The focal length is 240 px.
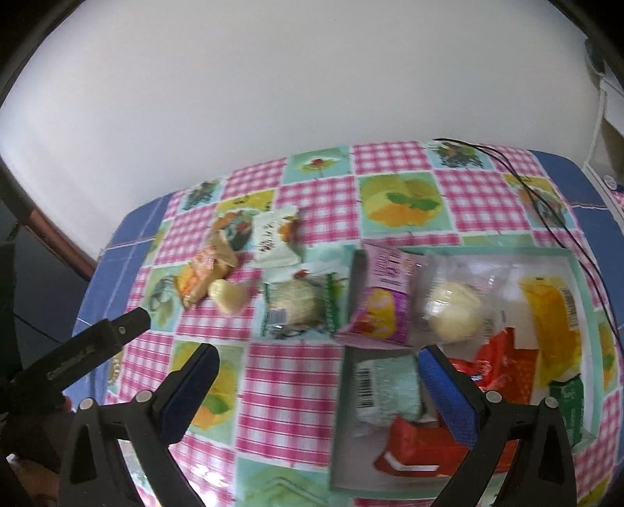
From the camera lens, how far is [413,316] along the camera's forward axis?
0.635ft

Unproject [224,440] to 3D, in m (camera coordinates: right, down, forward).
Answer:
(-0.096, 0.174, 0.195)

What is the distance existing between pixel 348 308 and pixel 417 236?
0.13m

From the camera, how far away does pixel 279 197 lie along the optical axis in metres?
0.36

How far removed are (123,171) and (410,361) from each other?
77.3 cm

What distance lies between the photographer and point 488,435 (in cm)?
4.4

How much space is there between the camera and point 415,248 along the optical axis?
226 millimetres

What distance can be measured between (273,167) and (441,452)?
467 millimetres

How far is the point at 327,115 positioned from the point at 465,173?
0.25m

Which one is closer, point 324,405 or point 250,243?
point 324,405

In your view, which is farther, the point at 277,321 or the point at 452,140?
the point at 452,140

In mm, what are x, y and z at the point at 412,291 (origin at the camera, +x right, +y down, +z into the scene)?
(82, 15, 193)

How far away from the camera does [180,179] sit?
1.562 feet

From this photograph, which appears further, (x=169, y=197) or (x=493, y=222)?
(x=169, y=197)

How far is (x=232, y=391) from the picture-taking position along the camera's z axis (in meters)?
0.23

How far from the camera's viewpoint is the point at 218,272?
0.959ft

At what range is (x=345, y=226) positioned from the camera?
29.5 centimetres

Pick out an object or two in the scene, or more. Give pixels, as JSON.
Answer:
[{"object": "tray", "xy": [577, 273]}]
